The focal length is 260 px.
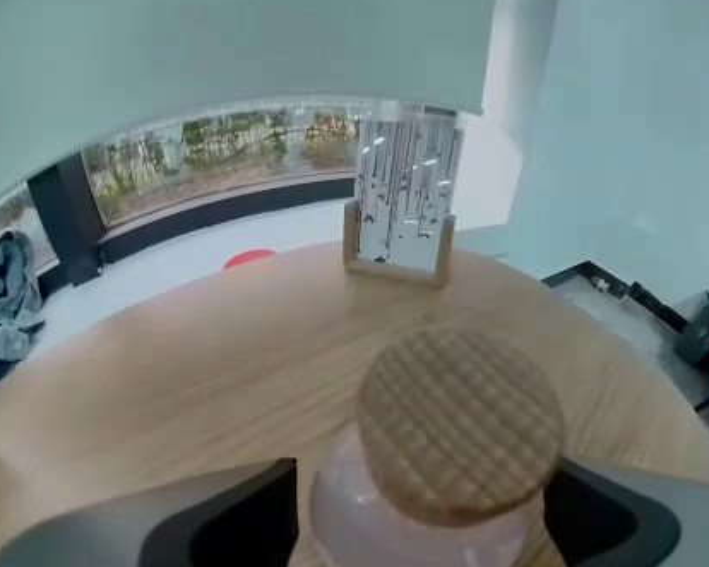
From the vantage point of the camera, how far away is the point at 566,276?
1043mm

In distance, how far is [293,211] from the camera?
648mm

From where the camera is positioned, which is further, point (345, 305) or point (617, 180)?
point (617, 180)

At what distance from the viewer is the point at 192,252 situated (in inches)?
20.25

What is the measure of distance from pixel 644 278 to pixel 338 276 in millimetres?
1544

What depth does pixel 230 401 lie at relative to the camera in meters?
0.155

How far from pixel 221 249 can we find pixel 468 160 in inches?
24.56

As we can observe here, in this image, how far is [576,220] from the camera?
93.0 cm

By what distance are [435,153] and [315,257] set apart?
0.159 m

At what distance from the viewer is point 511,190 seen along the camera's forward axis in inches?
21.91

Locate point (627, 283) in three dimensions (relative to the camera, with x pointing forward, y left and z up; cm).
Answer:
(88.5, -139.8, 7.1)

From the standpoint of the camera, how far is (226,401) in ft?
0.508

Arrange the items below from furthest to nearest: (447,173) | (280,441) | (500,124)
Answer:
(500,124) > (447,173) > (280,441)

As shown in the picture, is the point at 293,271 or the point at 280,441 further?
the point at 293,271

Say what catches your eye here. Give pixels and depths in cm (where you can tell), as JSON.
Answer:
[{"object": "jar", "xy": [423, 535]}, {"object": "card stand", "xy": [401, 213], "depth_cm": 23.5}]

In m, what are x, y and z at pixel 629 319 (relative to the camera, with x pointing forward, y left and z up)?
(0.781, -1.285, -0.114)

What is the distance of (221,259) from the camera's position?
0.499m

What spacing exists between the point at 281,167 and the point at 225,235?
1.028 ft
